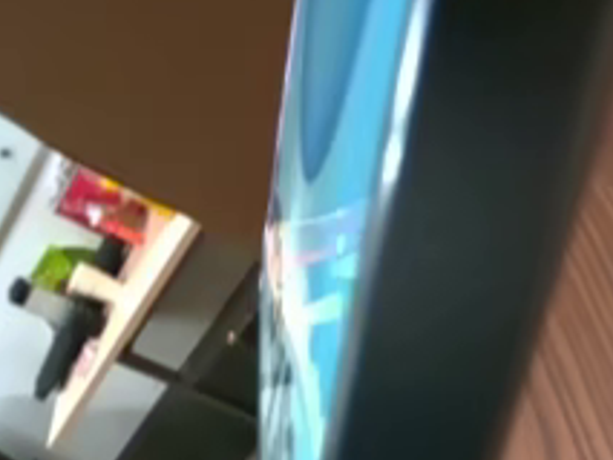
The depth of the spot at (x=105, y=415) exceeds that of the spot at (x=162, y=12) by 188 centimeters.
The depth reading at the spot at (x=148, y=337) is 252 centimeters.
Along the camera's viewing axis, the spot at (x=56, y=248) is 235 centimeters out.
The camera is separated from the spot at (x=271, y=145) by 87 centimeters.
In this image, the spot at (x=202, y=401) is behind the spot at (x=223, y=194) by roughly 168 centimeters.
